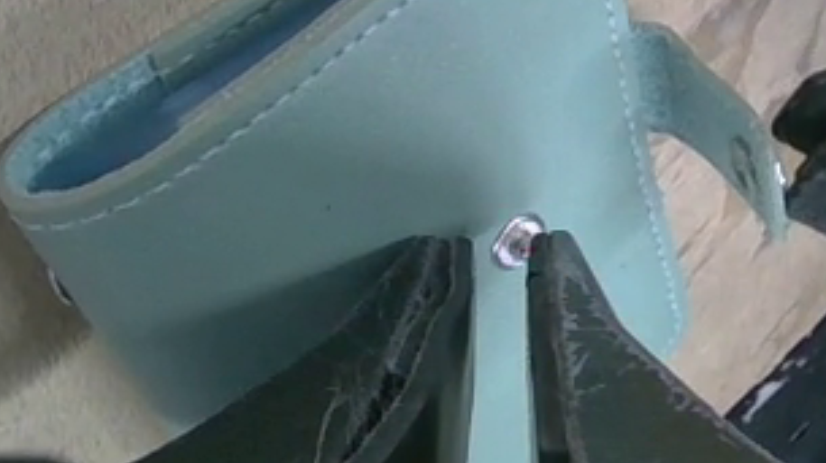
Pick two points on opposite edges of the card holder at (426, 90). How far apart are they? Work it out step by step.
Physical size ~ 8.6 cm
Edges: (150, 401), (692, 53)
Size in pixels = sqrt((692 - 150)**2 + (401 - 53)**2) = 644 px
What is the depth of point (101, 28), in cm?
12.2
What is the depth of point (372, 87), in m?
0.131
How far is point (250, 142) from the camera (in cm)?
12.2
